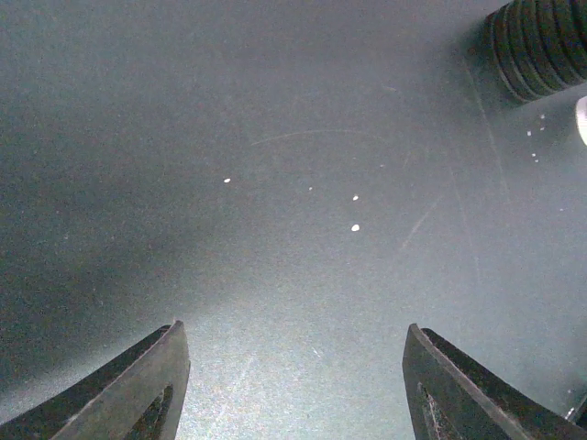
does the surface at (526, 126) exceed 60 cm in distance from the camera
No.
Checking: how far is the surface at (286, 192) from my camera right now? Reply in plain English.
In camera coordinates, the surface at (286, 192) has a depth of 18.6 cm.
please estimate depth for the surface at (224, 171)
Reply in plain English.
The surface at (224, 171) appears at a camera distance of 16.9 cm.
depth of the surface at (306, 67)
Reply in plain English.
Looking through the camera, the surface at (306, 67) is about 20.4 cm away.
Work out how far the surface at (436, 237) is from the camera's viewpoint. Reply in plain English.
The camera is separated from the surface at (436, 237) by 24.6 cm.
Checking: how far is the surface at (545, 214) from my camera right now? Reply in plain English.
The depth of the surface at (545, 214) is 33.8 cm.
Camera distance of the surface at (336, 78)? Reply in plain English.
The surface at (336, 78) appears at a camera distance of 21.5 cm.
